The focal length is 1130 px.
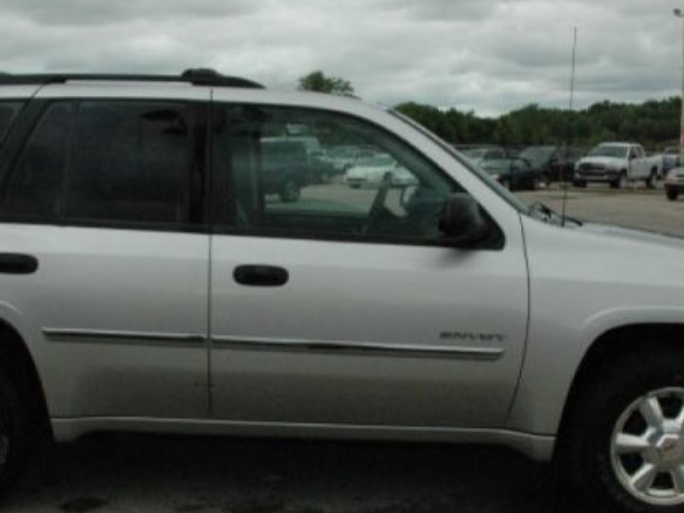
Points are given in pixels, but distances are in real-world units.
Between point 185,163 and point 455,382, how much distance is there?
1.45 metres

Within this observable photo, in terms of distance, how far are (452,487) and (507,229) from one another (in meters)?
1.39

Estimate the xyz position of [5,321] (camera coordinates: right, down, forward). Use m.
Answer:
(-1.40, 0.27, 4.61)

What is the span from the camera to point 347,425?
4721 millimetres

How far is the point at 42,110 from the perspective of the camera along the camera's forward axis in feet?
15.9

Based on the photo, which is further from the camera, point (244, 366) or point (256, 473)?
point (256, 473)

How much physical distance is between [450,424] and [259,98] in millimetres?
1603

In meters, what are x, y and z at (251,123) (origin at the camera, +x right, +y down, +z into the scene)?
(-0.38, -0.56, 4.79)

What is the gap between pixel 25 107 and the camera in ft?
15.9

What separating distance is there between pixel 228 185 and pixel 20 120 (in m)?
0.96

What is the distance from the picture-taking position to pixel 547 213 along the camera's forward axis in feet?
17.5

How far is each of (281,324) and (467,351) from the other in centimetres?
76

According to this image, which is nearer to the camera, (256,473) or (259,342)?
(259,342)

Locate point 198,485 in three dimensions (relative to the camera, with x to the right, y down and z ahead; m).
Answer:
(-0.68, 1.09, 5.27)

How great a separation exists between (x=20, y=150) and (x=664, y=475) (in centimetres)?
307

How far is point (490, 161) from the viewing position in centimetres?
4103

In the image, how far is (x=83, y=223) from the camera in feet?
15.3

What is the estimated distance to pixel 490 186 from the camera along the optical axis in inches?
191

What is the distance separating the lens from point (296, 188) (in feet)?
15.5

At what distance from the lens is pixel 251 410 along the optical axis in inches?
185
